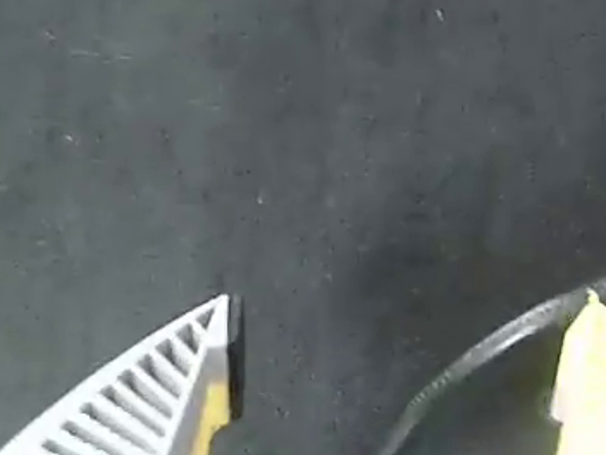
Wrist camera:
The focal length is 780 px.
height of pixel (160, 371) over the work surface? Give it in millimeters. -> 45 mm
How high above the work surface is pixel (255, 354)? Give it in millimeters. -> 0 mm
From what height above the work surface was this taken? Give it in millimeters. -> 149 mm
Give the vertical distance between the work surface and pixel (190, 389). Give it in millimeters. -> 49 mm
